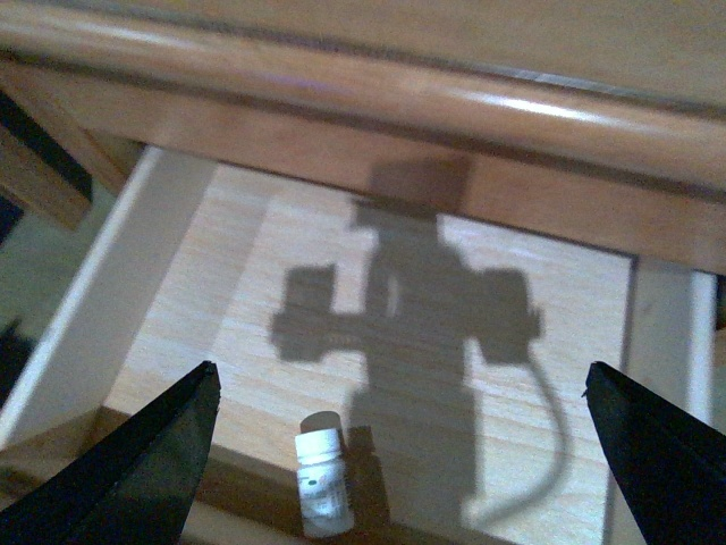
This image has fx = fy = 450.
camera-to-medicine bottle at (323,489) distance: 26 cm.
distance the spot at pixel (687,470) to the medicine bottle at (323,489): 22 cm.
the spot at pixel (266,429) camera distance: 29 cm.
